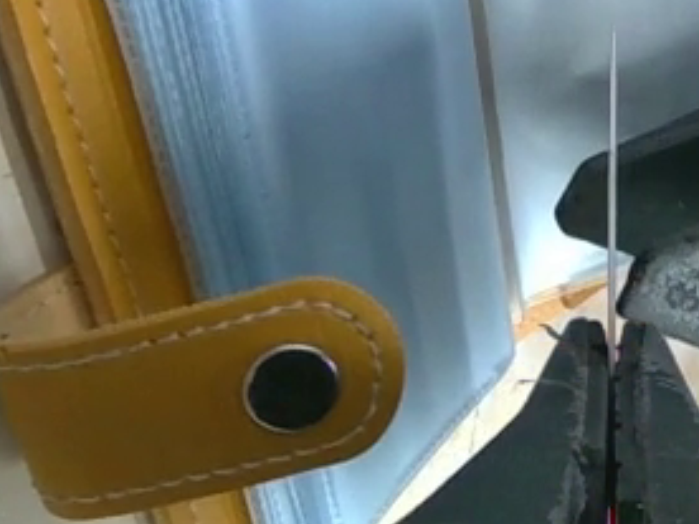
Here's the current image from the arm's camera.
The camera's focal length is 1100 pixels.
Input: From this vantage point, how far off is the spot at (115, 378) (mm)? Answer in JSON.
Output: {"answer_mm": 121}
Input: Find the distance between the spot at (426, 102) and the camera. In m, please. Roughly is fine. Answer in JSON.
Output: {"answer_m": 0.17}
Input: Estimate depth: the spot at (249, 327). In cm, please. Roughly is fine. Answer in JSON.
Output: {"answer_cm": 12}
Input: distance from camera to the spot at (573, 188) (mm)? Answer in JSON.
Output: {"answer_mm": 183}
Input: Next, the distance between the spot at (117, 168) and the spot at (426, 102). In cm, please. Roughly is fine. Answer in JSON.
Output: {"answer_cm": 6}
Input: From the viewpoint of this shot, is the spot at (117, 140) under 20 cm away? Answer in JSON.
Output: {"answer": true}
